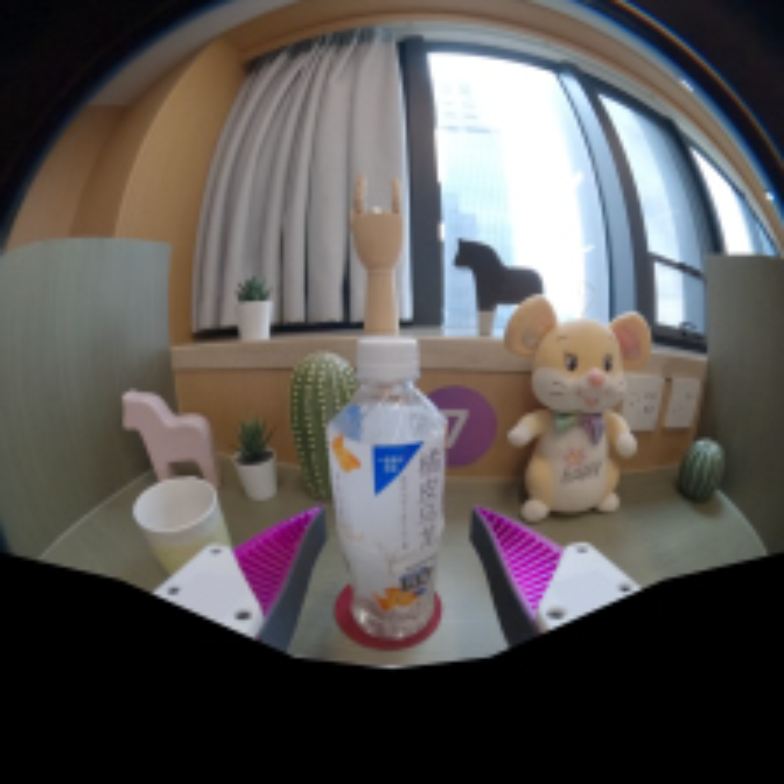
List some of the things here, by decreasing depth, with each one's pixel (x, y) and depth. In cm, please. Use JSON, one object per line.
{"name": "wooden hand model", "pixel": [376, 236], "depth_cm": 44.7}
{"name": "small potted succulent", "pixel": [253, 295], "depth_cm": 42.4}
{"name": "black horse figurine", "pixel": [495, 281], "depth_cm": 41.6}
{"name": "purple round sign", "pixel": [470, 421], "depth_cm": 41.0}
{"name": "small potted succulent", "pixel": [253, 456], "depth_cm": 36.8}
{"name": "white wall socket", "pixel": [642, 400], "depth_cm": 34.7}
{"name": "pink horse figurine", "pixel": [169, 439], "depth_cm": 34.0}
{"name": "green cactus", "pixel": [323, 383], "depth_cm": 33.8}
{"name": "plush mouse toy", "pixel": [579, 365], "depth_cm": 28.1}
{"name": "white paper cup", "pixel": [183, 516], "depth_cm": 24.1}
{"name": "red round coaster", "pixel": [344, 600], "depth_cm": 21.7}
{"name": "clear plastic bottle", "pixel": [386, 446], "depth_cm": 13.0}

